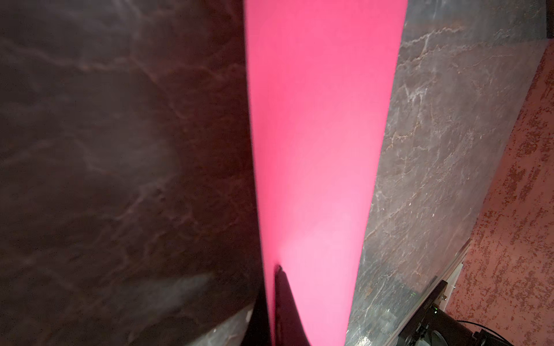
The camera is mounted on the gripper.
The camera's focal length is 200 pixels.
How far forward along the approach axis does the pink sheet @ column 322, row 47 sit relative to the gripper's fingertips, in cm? 2.4 cm
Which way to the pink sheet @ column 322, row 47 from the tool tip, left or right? right
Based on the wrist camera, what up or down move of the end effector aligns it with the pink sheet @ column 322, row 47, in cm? up: 9.4 cm
